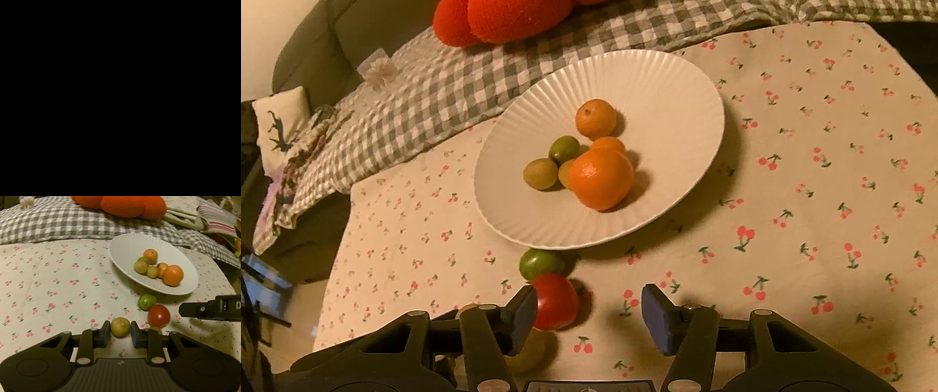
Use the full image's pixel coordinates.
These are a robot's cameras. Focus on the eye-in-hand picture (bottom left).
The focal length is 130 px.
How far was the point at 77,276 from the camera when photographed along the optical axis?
229 mm

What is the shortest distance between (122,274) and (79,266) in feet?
0.296

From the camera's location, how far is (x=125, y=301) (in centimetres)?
21.3

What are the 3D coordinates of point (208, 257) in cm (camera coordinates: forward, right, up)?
(40.7, 35.4, 14.9)

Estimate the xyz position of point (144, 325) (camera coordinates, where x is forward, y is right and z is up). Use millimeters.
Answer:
(193, 38, -49)

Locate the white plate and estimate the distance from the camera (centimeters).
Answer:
(122,247), 27.3 centimeters

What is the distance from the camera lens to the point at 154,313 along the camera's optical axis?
0.184 metres

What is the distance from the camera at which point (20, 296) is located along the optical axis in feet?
0.573

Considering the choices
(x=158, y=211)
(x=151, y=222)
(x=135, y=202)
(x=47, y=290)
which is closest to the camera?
(x=47, y=290)

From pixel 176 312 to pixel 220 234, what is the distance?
65.6cm

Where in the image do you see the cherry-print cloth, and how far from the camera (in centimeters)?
(54, 285), 20.7 centimeters

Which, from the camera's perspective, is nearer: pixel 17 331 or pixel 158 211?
pixel 17 331

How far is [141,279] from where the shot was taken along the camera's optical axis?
22.4cm

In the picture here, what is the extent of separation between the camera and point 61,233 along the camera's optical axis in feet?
0.933

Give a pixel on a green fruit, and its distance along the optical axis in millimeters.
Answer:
(147, 301), 200 millimeters

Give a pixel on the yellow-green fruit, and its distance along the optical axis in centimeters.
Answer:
(119,326), 15.2 centimeters

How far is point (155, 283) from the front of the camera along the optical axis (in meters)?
0.233

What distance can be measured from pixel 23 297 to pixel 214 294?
1.492 ft

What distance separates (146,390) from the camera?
4.0cm

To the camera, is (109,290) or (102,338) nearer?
(102,338)

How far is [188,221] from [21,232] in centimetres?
67.8
